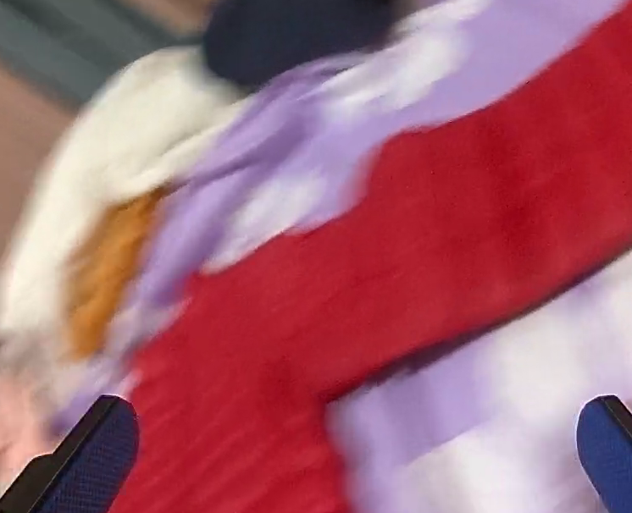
When the sleeve at [618, 127] and pixel [2, 223] are compared by camera distance, the farther is pixel [2, 223].
The actual distance between the sleeve at [618, 127] and pixel [462, 475] is close to 16.9 cm.
In camera coordinates, pixel [4, 190] has a depth of 143.9 cm.
In camera coordinates, pixel [205, 222] has a depth of 63.6 cm.
Measured in 3D, the distance from pixel [4, 190] to pixel [205, 222] is 118.7 cm.
The real-world distance between pixel [629, 42] and pixel [2, 223] is approximately 175.8 cm.
The nearer to the camera, of pixel [200, 158] and pixel [629, 42], is pixel [629, 42].
